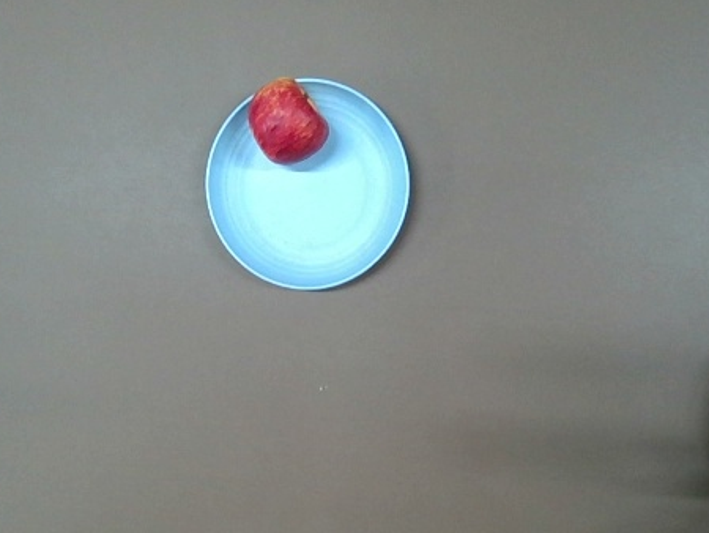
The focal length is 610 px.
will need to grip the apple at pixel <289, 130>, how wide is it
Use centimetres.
Something like 6.0 cm.

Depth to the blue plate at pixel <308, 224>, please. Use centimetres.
Maybe 60.6 cm.

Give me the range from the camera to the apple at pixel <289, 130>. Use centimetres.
It's roughly 53.4 cm from the lens.

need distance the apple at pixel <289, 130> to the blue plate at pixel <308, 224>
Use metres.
My estimate is 0.100 m.

